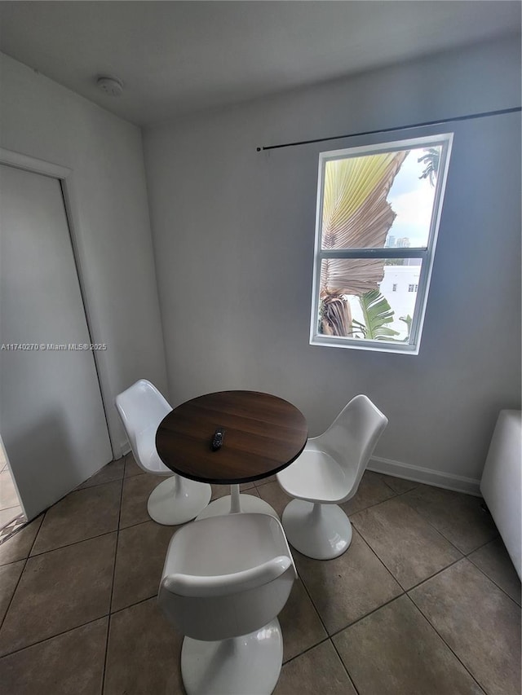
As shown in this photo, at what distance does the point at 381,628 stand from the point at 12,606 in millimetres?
1718

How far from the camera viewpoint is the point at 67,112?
166cm

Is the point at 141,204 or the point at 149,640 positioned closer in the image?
the point at 149,640

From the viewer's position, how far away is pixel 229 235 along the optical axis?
82.1 inches

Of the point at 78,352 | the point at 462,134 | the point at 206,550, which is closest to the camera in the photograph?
the point at 206,550

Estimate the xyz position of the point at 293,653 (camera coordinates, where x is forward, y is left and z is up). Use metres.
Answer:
(1.12, -0.13, -1.27)

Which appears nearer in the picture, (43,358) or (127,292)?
(43,358)

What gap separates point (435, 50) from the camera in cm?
142

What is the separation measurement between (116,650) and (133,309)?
79.4 inches

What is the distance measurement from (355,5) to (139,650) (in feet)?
9.44

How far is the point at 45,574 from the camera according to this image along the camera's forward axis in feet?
4.68

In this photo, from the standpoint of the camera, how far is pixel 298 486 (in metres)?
1.39

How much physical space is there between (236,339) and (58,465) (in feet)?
5.06

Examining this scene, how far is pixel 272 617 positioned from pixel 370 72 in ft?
8.51

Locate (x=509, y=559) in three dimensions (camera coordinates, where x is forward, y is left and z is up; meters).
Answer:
(1.48, -1.36, -1.16)

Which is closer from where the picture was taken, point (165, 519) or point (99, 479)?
point (165, 519)

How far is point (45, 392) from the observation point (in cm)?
174

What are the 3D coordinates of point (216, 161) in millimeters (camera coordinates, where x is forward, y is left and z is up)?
(1983, 326, 1363)

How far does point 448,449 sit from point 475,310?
0.97m

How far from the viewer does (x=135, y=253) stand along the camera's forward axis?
2.24 metres

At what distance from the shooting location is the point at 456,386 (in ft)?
5.85

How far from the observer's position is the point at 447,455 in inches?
75.2

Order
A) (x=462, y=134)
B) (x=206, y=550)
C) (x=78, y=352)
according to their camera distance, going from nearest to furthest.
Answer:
1. (x=206, y=550)
2. (x=462, y=134)
3. (x=78, y=352)
